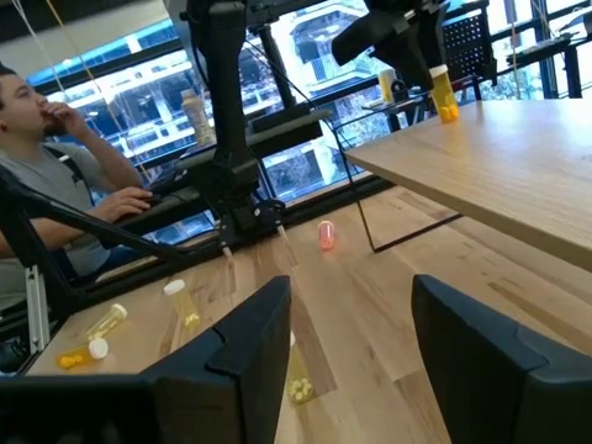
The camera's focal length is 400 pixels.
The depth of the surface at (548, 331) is 31.5cm.
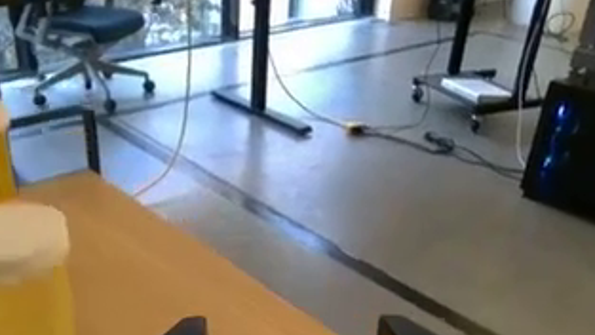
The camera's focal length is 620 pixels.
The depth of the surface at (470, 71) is 389.5cm.
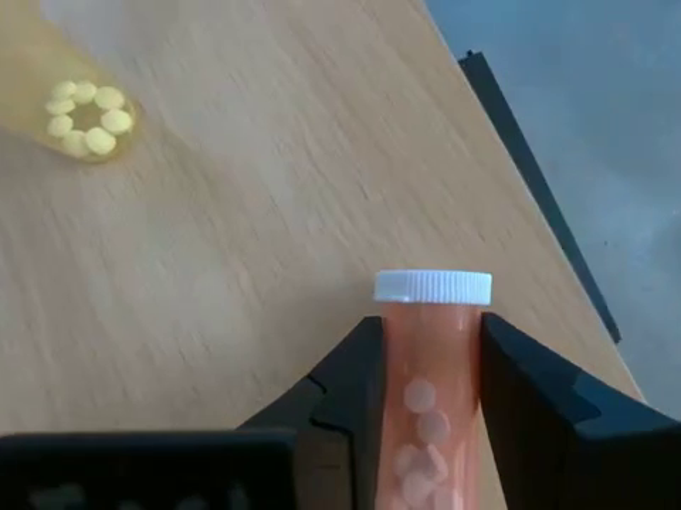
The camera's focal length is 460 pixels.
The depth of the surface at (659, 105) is 96.9cm.
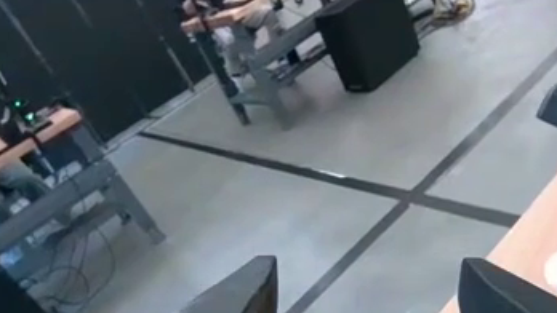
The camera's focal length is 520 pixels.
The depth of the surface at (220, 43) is 388.6cm.
